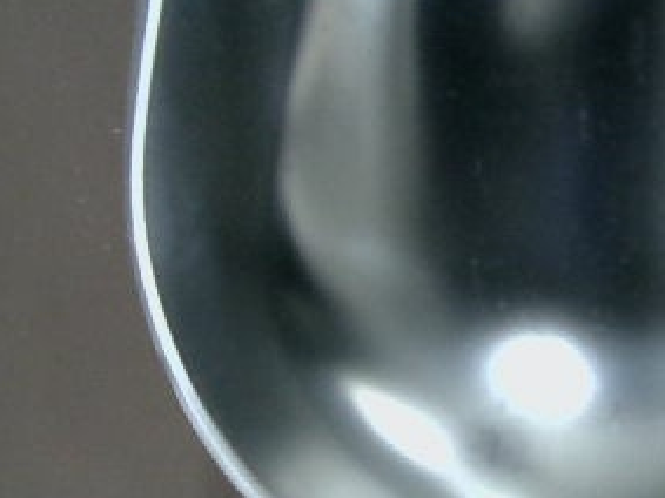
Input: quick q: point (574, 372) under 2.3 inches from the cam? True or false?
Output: false
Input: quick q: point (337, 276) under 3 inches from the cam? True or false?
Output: false
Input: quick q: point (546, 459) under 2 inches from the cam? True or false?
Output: false
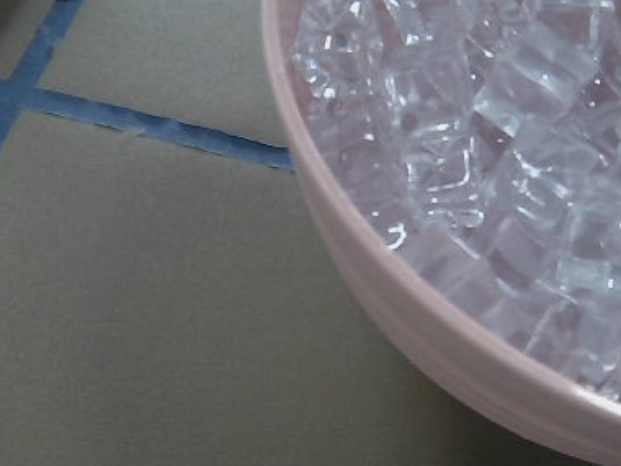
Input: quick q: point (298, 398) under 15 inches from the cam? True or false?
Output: true
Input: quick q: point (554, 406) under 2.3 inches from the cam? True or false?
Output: false
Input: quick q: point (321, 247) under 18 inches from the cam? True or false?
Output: true
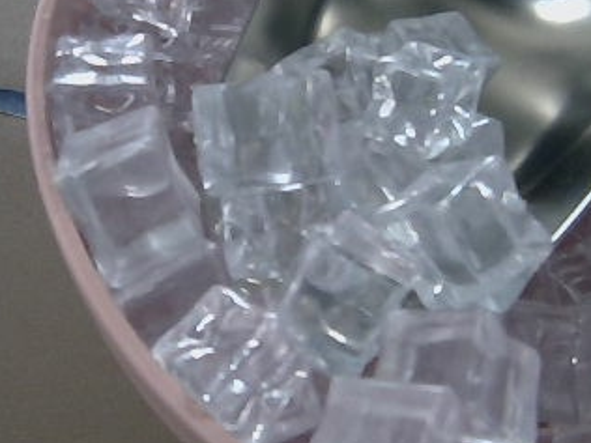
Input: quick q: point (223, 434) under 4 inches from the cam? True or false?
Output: false
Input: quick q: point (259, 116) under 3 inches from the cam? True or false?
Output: false
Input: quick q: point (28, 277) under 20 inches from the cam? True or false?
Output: true
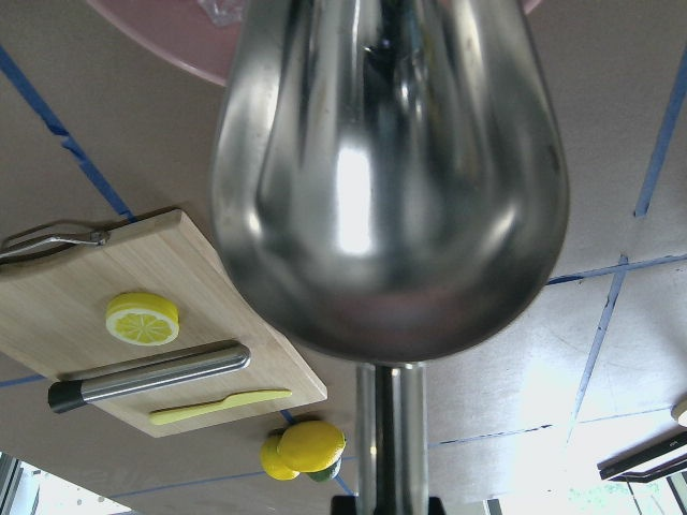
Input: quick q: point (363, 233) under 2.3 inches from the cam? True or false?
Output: false
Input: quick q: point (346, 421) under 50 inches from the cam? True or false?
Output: true
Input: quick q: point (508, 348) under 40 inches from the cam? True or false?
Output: true
